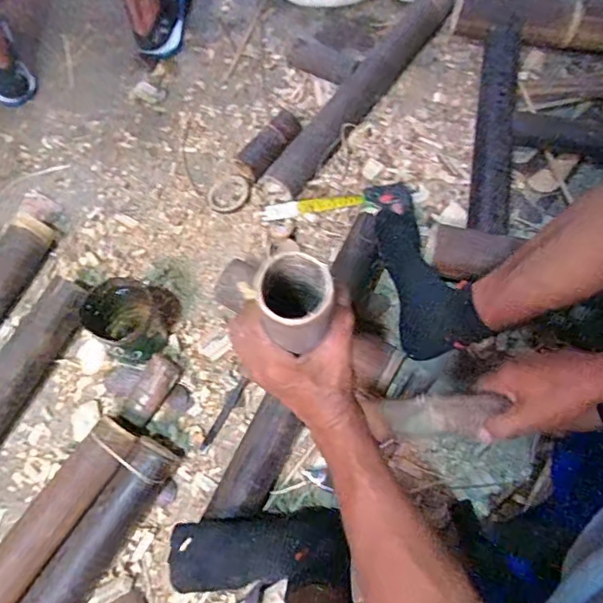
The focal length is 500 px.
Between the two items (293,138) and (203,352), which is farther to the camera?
(293,138)

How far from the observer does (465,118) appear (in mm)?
940

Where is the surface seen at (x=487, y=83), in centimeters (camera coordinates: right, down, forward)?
(30.9, -36.2, 85.1)

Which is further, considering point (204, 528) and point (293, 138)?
point (293, 138)

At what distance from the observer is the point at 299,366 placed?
0.434m

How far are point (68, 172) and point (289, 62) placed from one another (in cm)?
46.4

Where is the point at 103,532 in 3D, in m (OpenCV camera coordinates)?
(-0.268, 0.312, 0.666)

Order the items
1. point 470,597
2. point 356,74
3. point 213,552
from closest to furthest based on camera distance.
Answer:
point 470,597 < point 213,552 < point 356,74

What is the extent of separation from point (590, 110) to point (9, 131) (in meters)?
1.054

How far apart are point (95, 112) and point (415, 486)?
0.869 metres

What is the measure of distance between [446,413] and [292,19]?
0.842 meters

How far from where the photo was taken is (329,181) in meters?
0.879

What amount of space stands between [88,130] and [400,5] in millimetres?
649

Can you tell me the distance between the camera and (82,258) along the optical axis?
857 millimetres

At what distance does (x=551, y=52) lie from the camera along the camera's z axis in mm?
939

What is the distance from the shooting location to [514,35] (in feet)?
3.070

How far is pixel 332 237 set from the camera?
85.7 centimetres

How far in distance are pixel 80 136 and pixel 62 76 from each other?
147 millimetres

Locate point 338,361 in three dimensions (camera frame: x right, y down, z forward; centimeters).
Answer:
(3.3, 5.3, 44.3)

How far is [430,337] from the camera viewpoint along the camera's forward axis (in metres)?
0.739

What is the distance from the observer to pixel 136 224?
873 mm

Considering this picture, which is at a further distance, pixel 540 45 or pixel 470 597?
pixel 540 45

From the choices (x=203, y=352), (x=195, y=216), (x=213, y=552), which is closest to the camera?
(x=213, y=552)
